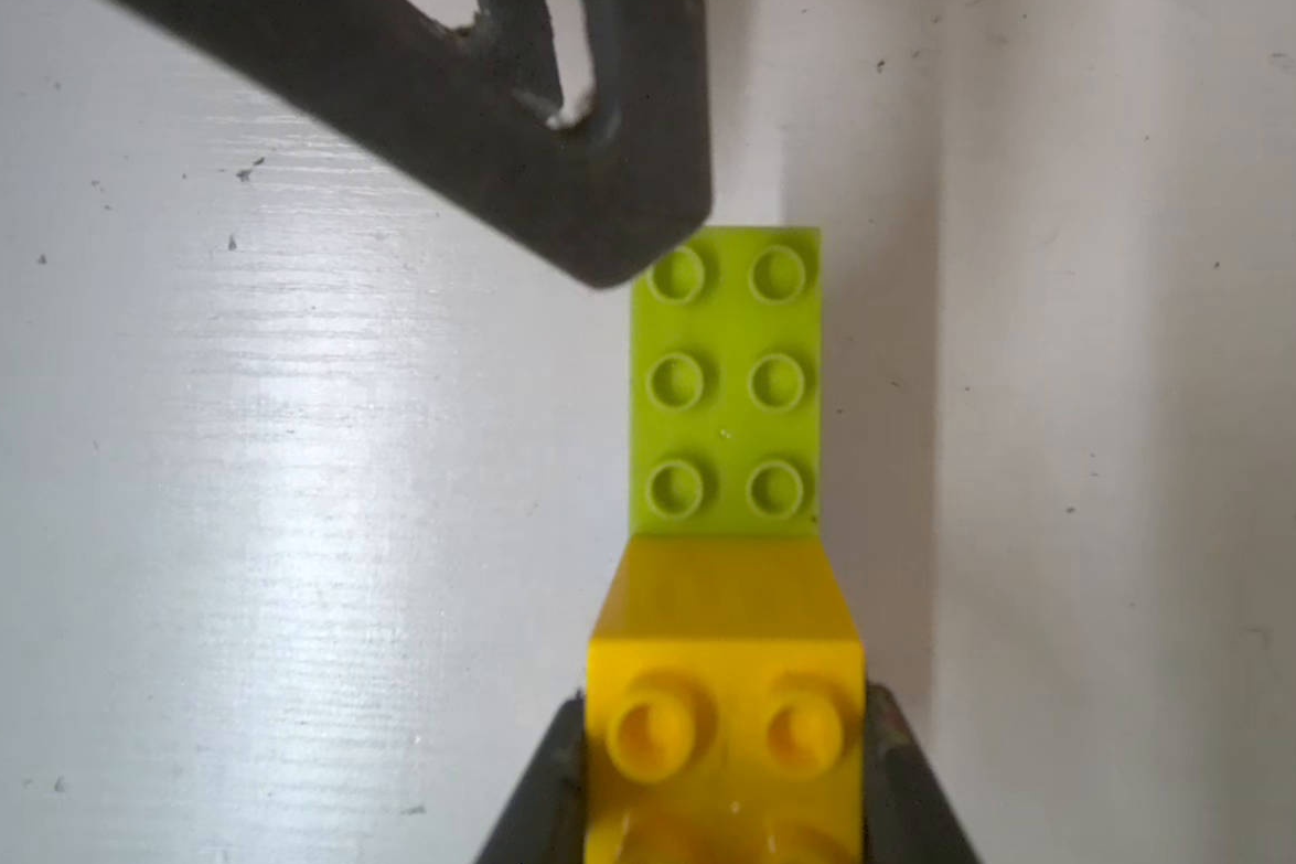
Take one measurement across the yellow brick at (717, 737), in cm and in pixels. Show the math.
True span ≈ 3.1 cm
Edges: (587, 737), (858, 739)
Apparent span = √((858 − 587)² + (739 − 737)²) = 271 px
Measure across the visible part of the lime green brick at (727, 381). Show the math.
True span ≈ 3.1 cm
Edges: (632, 380), (820, 382)
Apparent span = √((820 − 632)² + (382 − 380)²) = 188 px
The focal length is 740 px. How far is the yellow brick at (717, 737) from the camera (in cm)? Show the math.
Distance from the camera = focal length × true span / apparent span = 740 × 3.1 / 271 = 8.5 cm
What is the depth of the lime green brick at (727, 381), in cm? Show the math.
Distance from the camera = focal length × true span / apparent span = 740 × 3.1 / 188 = 12.2 cm
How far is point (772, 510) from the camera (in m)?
0.121
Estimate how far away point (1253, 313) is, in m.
0.190
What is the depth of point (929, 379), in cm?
18.5
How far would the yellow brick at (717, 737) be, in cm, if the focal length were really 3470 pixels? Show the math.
Distance from the camera = focal length × true span / apparent span = 3470 × 3.1 / 271 = 39.7 cm
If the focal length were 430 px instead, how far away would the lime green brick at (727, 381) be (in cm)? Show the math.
Distance from the camera = focal length × true span / apparent span = 430 × 3.1 / 188 = 7.1 cm
